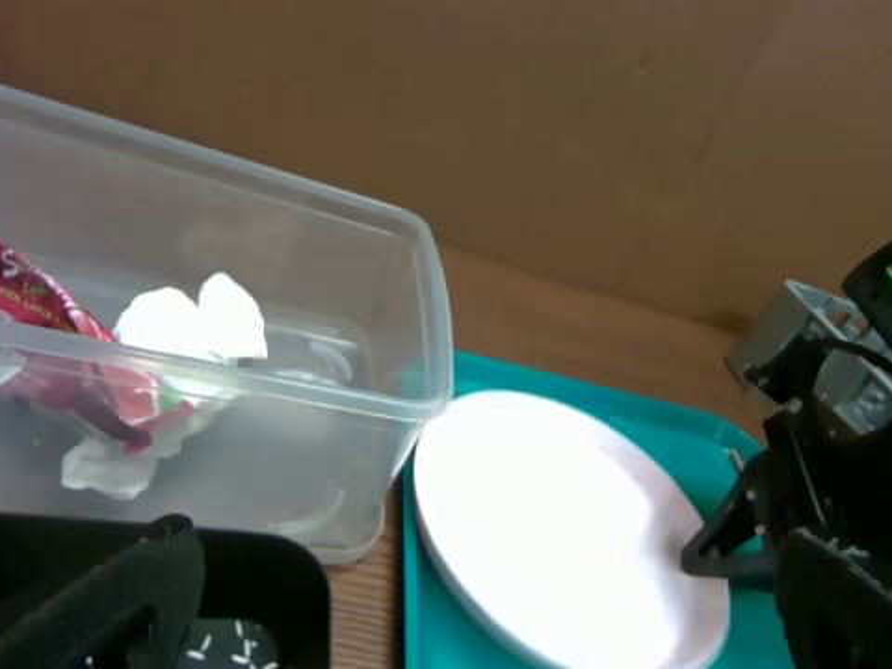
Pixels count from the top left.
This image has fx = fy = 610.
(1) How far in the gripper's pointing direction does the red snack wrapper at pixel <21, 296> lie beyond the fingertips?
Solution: Approximately 17.1 centimetres.
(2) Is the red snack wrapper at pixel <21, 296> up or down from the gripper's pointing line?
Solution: Down.
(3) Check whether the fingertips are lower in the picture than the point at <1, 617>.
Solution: No.
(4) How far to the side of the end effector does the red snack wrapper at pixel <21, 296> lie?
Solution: Left by 20.5 centimetres.
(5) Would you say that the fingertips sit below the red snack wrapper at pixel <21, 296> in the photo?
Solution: Yes.
